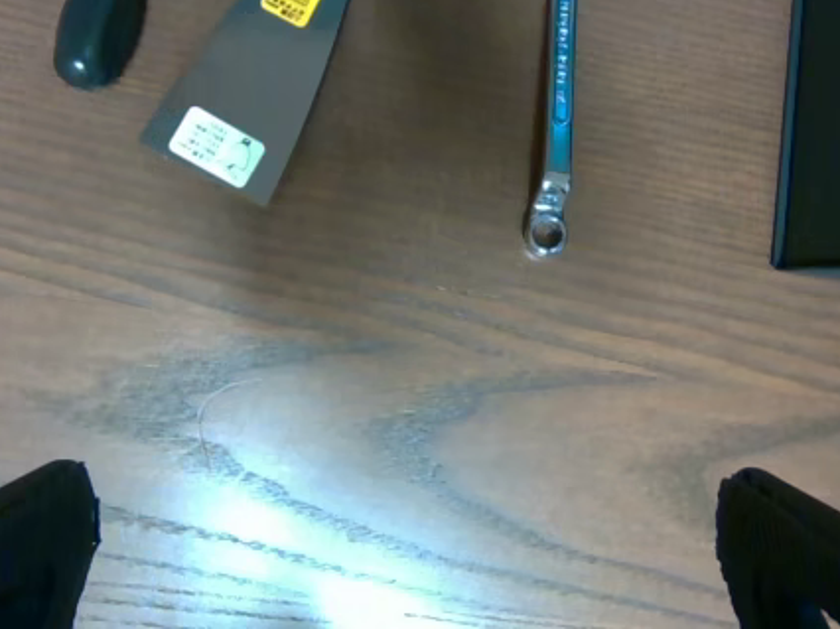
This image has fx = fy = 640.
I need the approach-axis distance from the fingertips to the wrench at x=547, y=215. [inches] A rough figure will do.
6 inches
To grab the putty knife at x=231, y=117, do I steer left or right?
left
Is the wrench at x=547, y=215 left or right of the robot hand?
right
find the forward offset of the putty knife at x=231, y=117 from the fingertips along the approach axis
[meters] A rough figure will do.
0.16 meters
